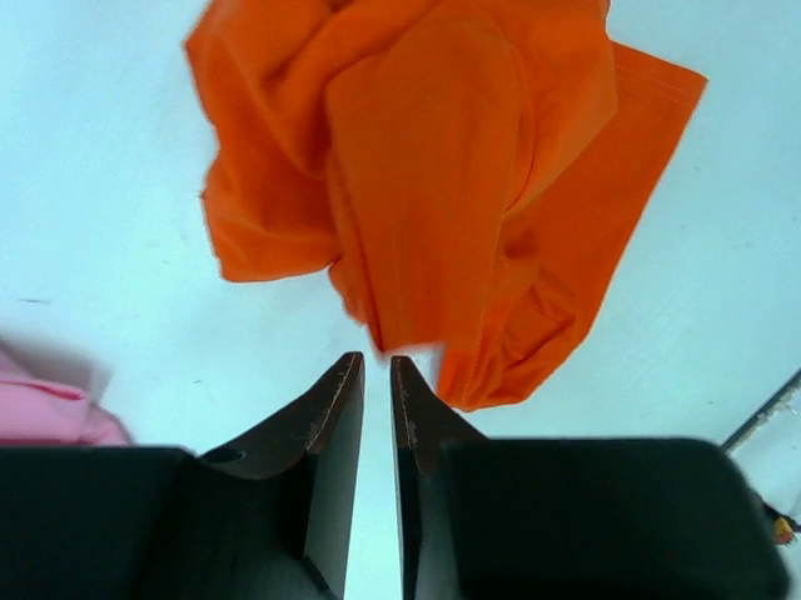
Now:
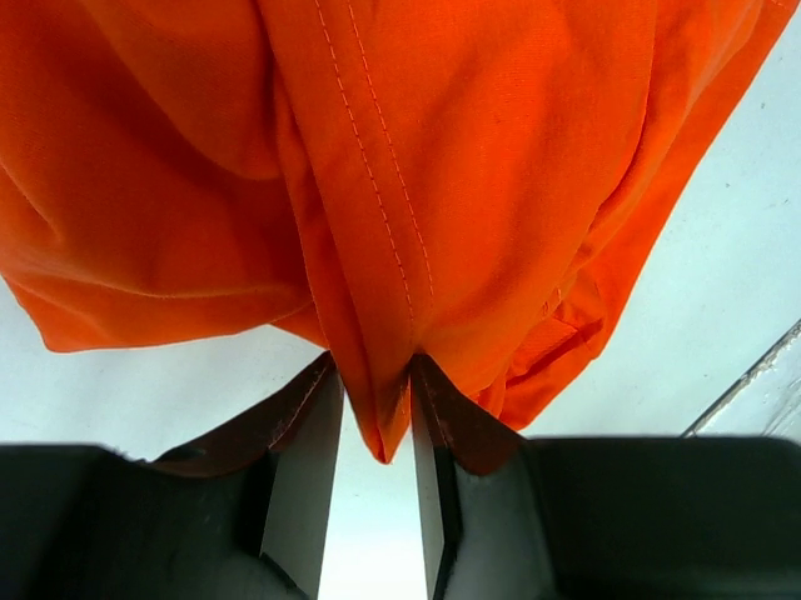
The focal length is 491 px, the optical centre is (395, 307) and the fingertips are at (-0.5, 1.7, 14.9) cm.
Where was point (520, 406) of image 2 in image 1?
[516, 384]
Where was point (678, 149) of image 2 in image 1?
[621, 193]
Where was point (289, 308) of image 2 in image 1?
[334, 256]
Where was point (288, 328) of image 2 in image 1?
[336, 285]
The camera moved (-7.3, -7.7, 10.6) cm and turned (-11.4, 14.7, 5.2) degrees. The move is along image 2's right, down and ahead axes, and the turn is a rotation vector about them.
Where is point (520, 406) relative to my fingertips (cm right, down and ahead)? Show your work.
Match in image 1: (516, 384)
Lens distortion: small
With the camera's turn undone = (516, 384) rotated by (11.4, -14.7, -5.2) degrees = (389, 279)
Parallax in x = 389 - 520 = -131 px
Pixels from centre = 389 - 395 = -6 px
Depth = (focal length × move right - pixels from centre × move ahead) / parallax = (491 × (-7.3) - (-6) × 10.6) / (-131) = (-3584.3 - (-63.6)) / (-131) = -3520.7 / (-131) = 26.9 cm
Right of the camera = (x - centre x) × depth / focal length = (520 - 395) × 26.9 / 491 = 6.8 cm
Down from the camera = (y - centre y) × depth / focal length = (406 - 307) × 26.9 / 491 = 5.4 cm
Offset = (right, down, depth) - fingertips = (6.8, 5.4, 26.9) - (-0.5, 1.7, 14.9) = (7.3, 3.7, 12.0) cm
Would closing now pinch that exact spot? no
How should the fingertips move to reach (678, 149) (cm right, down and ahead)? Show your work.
Match in image 1: (621, 193)
Lens distortion: small
With the camera's turn undone = (621, 193) rotated by (11.4, -14.7, -5.2) degrees = (477, 82)
Parallax in x = 477 - 678 = -201 px
Pixels from centre = 477 - 395 = 82 px
Depth = (focal length × move right - pixels from centre × move ahead) / parallax = (491 × (-7.3) - 82 × 10.6) / (-201) = (-3584.3 - 869.2) / (-201) = -4453.5 / (-201) = 22.2 cm
Right of the camera ≈ 13.0 cm
Down from the camera ≈ -7.2 cm
Offset = (right, down, depth) - fingertips = (13.0, -7.2, 22.2) - (-0.5, 1.7, 14.9) = (13.5, -8.9, 7.3) cm
Would closing now pinch that exact spot? no
